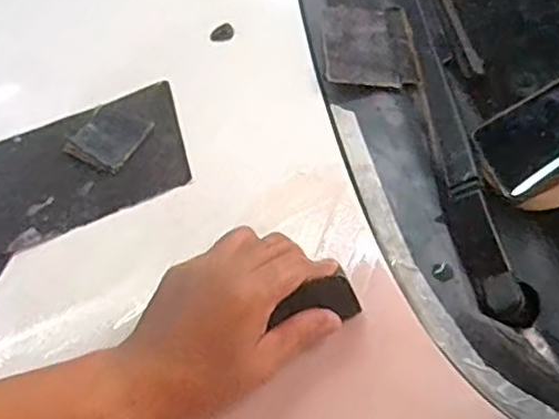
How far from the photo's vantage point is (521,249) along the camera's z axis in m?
0.452

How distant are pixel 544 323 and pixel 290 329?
179mm

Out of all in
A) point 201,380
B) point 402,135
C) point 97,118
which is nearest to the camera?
point 201,380

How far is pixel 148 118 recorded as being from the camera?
60.4 centimetres

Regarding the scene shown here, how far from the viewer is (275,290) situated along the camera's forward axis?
38.6 centimetres

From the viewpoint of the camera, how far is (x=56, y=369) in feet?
1.238

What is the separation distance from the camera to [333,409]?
0.404 metres

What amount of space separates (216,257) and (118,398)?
102 mm

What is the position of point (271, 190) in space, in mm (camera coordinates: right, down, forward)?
(-6, -16, 523)

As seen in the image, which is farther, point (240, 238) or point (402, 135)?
point (402, 135)

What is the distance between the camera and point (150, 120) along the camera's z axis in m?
0.603

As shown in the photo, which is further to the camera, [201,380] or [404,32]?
[404,32]

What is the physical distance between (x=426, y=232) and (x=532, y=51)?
0.201 metres

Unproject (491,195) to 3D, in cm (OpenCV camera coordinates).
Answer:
(16.1, -1.1, 47.0)

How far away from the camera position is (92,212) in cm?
55.6

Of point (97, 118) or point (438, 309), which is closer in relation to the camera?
point (438, 309)

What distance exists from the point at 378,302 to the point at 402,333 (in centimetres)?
2.7

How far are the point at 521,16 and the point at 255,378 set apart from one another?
0.403m

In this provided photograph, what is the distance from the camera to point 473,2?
60.7 centimetres

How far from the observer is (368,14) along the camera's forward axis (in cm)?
64.1

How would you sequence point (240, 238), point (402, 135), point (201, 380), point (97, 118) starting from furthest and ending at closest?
1. point (97, 118)
2. point (402, 135)
3. point (240, 238)
4. point (201, 380)

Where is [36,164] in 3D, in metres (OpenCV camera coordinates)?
(-0.222, -0.041, 0.608)

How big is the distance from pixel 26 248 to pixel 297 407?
282 mm
